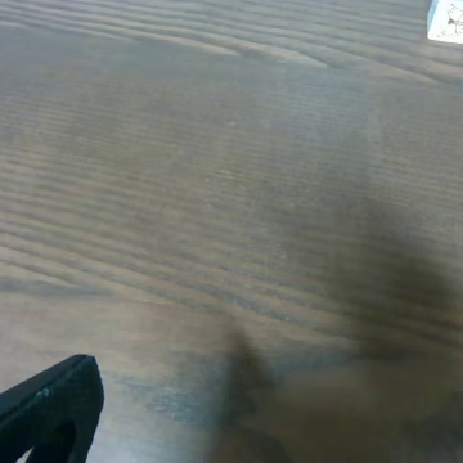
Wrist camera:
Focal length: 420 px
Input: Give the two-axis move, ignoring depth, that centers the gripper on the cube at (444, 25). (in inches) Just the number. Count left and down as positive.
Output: (-4.3, -2.9)
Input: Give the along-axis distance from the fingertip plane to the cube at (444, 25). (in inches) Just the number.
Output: 9.9
